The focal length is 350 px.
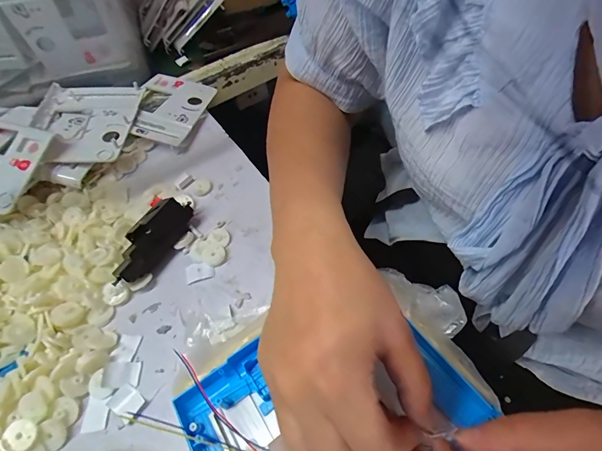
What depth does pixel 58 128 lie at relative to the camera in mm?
445

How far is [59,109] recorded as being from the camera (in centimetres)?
47.0

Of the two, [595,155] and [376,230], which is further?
[376,230]

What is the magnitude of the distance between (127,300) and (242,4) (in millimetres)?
566

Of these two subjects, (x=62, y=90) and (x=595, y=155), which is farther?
(x=62, y=90)

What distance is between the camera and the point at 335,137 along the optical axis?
12.11 inches

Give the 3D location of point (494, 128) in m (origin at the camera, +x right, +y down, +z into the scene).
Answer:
(0.109, -0.054, 0.197)

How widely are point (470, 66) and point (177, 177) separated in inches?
13.41

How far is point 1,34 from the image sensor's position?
454mm

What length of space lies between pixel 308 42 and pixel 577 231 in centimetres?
23.1

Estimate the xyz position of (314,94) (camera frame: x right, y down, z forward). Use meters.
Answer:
(0.012, -0.118, 0.315)

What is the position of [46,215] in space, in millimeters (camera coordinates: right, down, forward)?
(-285, -12, 393)

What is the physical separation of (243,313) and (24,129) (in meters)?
0.347

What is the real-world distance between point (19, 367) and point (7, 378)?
0.44 inches

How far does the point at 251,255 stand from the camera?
0.350 metres

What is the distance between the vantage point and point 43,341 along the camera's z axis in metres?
0.296

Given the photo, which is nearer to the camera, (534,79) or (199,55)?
(534,79)

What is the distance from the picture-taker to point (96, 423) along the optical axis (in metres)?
0.276

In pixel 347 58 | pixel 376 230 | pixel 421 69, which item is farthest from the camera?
pixel 376 230

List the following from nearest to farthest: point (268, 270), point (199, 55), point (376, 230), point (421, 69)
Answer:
1. point (421, 69)
2. point (268, 270)
3. point (376, 230)
4. point (199, 55)

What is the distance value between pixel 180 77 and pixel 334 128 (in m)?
0.350

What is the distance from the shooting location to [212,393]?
0.244 m

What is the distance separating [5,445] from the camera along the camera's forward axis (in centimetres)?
25.6
